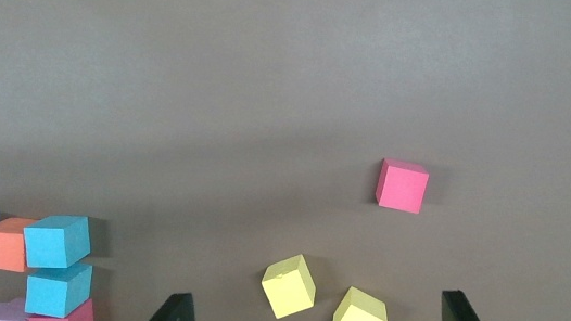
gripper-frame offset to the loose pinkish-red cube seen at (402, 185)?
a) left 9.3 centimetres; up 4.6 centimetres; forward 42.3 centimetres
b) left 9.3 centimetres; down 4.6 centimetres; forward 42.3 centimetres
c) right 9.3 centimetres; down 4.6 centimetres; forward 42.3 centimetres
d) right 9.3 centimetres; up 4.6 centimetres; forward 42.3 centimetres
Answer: c) right 9.3 centimetres; down 4.6 centimetres; forward 42.3 centimetres
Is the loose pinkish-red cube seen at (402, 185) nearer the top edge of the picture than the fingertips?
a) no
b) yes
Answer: b) yes
